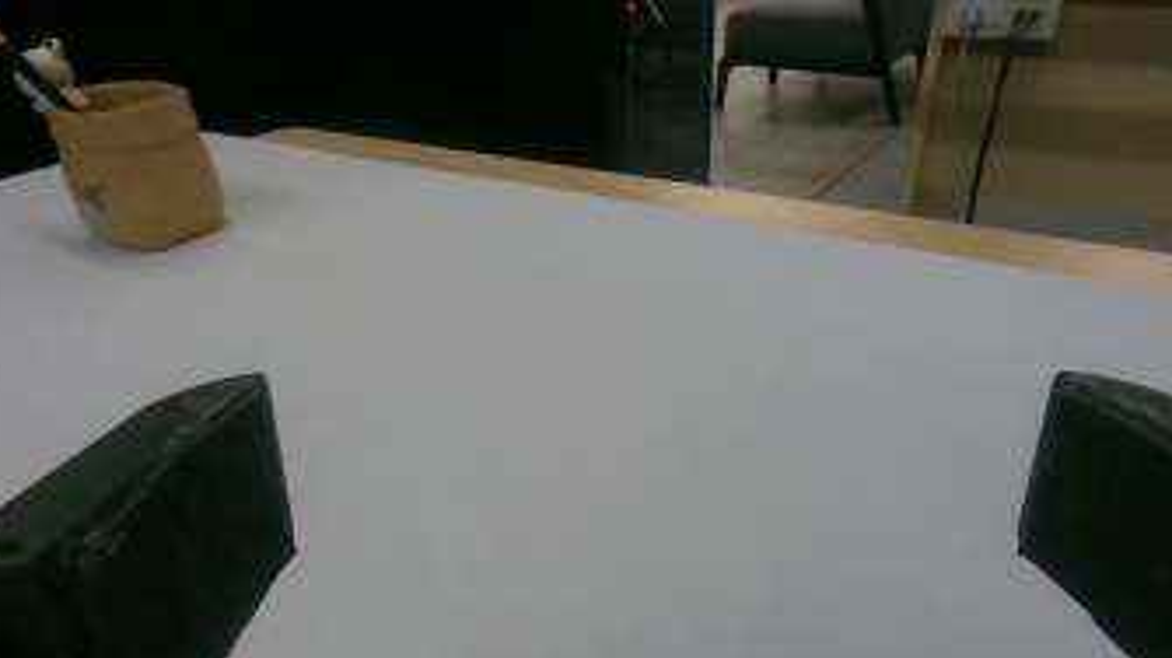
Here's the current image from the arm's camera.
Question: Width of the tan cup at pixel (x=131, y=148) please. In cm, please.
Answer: 7.3cm.

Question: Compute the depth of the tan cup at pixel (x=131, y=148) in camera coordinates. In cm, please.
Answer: 40.2cm.

